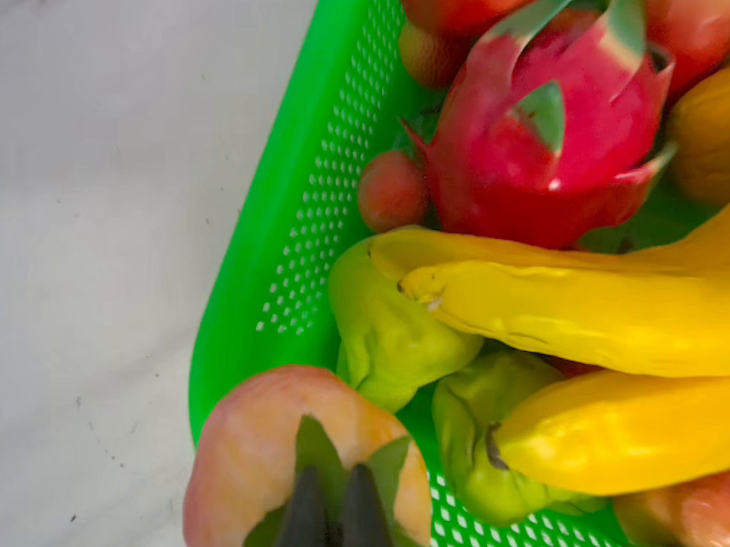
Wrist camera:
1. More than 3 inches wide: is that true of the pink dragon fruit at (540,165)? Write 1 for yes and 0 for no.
1
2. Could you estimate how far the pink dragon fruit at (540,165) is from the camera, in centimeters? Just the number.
18.0
